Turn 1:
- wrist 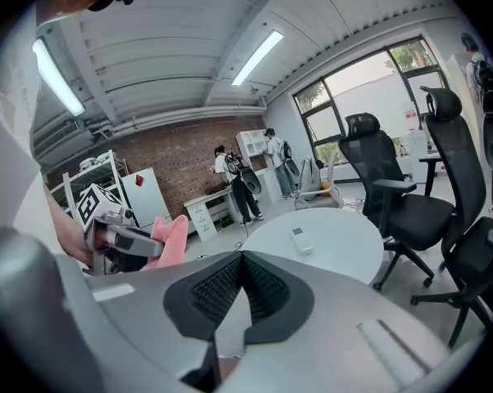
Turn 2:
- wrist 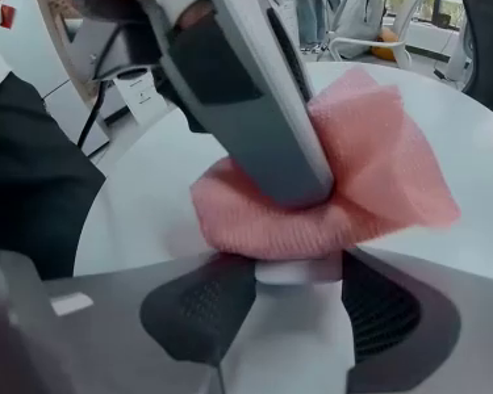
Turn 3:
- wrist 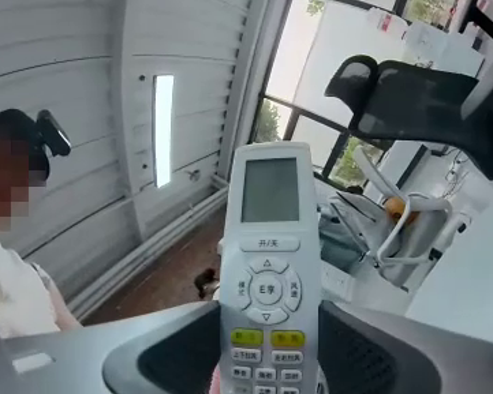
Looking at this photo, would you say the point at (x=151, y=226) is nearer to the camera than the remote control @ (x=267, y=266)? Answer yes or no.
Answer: no
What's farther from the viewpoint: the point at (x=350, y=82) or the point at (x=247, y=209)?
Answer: the point at (x=350, y=82)
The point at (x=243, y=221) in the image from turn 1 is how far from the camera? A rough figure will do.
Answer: 8 feet
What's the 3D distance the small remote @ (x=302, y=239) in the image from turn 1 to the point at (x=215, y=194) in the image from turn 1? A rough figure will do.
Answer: 7 feet
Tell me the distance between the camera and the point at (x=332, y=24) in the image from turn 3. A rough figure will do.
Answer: 7 feet
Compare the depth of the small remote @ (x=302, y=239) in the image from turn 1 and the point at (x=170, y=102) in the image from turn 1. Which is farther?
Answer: the point at (x=170, y=102) in the image from turn 1
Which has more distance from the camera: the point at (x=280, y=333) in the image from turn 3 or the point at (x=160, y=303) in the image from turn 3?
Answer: the point at (x=160, y=303) in the image from turn 3
